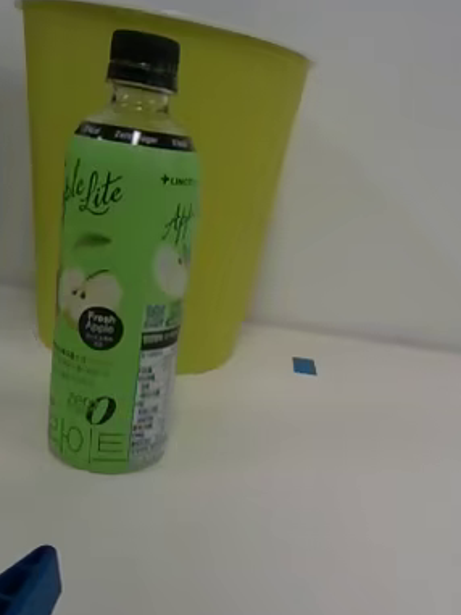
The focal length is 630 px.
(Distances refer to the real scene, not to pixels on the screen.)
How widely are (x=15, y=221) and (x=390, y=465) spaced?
0.418m

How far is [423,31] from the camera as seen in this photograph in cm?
56.6

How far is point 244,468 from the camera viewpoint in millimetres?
352

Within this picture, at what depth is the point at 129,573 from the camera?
0.835ft

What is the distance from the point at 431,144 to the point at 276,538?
43.1cm

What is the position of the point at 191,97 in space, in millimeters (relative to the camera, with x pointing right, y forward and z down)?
(-23, 400, -126)

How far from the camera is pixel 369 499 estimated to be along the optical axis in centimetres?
33.9

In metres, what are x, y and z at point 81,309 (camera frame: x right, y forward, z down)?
(-0.069, 0.301, 0.001)

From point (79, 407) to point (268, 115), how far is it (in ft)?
0.774

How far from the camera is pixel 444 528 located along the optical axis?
322mm

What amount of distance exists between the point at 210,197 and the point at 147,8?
0.742ft

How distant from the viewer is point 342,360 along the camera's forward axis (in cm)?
56.6

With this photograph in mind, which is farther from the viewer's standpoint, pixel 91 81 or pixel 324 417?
pixel 324 417

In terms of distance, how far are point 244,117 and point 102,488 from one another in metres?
0.249

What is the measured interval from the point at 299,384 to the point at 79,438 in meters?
0.217

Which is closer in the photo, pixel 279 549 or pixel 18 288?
pixel 279 549

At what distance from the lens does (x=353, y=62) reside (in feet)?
1.883

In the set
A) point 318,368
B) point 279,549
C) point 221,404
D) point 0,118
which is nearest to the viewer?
point 279,549

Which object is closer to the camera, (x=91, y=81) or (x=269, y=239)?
(x=91, y=81)

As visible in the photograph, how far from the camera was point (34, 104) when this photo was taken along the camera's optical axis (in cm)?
43.8

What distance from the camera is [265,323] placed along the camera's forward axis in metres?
0.637

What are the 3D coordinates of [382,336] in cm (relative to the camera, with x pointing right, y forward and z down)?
(15.7, 64.5, 3.0)

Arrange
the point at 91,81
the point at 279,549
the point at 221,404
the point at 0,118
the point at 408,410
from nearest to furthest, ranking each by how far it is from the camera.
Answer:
the point at 279,549 < the point at 91,81 < the point at 221,404 < the point at 408,410 < the point at 0,118
